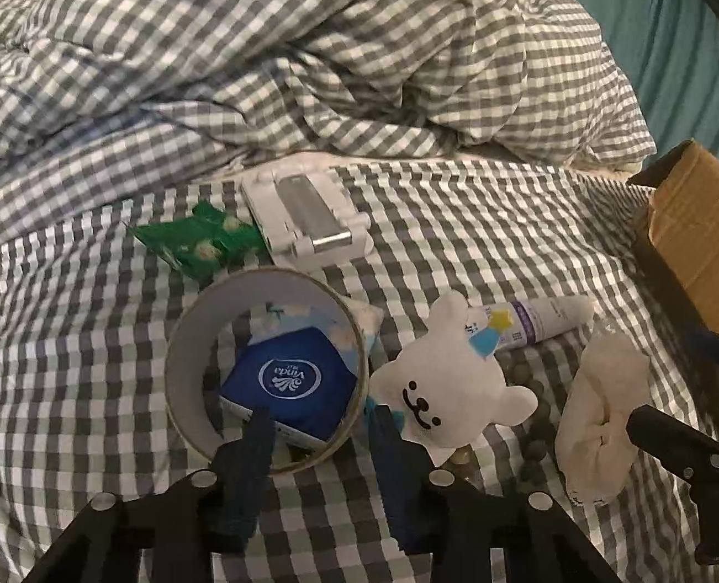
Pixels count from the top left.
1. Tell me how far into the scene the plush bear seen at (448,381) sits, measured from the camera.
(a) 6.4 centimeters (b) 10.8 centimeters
b
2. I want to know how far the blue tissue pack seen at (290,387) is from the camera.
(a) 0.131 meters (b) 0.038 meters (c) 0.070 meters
a
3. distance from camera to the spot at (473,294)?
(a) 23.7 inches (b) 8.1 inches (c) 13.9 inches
b
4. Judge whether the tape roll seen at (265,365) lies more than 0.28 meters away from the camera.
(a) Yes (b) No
b
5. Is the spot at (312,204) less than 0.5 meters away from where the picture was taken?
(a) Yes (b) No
a
